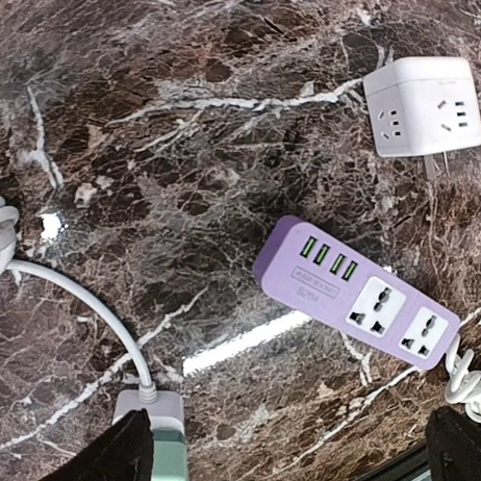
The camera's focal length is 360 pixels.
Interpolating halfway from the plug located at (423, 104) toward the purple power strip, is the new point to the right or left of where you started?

left

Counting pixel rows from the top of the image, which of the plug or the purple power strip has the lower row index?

the plug

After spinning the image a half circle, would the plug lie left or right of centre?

left

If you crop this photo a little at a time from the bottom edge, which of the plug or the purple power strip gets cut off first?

the purple power strip

